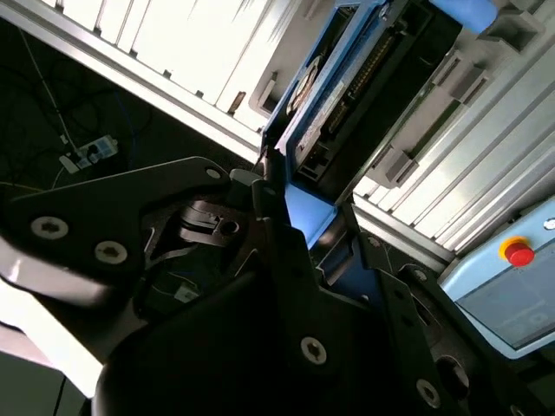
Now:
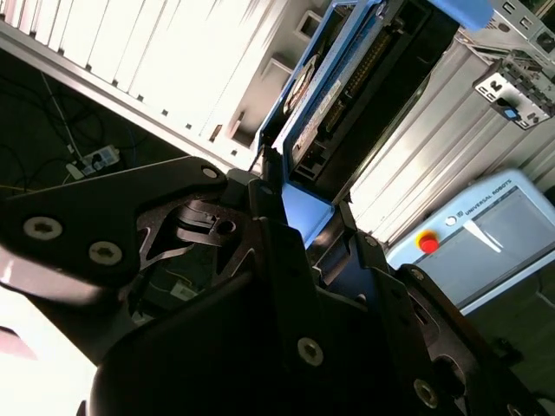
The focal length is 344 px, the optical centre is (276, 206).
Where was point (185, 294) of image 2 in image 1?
[190, 298]
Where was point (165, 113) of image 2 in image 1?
[167, 74]
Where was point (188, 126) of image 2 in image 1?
[199, 93]
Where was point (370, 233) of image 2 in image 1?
[433, 239]
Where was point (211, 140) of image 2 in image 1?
[230, 114]
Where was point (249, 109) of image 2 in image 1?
[283, 70]
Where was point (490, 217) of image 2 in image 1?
out of view
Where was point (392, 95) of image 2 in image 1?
moved
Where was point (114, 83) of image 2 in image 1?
[96, 32]
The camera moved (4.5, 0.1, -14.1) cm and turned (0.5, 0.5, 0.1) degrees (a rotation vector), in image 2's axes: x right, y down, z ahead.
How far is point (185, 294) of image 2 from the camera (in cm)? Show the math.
In image 1: (190, 298)
Lens distortion: small
Without the rotation = (190, 298) rotated by (-0.5, -0.5, -0.1) degrees = (187, 302)
Parallax in y = 302 - 294 = 8 px, too small to triangulate
Depth by eye ≈ 180.6 cm
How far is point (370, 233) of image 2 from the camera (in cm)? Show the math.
In image 1: (433, 239)
Lens distortion: small
Without the rotation = (433, 239) rotated by (-0.5, -0.5, -0.1) degrees = (430, 242)
Parallax in x = 430 - 370 = 60 px
Pixels from centre = 430 - 276 = 154 px
Depth = (focal length × move right - pixels from centre × move ahead) / parallax = (344 × 4.5 - 154 × (-14.1)) / 60 = (1548 - (-2171.4)) / 60 = 3719.4 / 60 = 62.0 cm
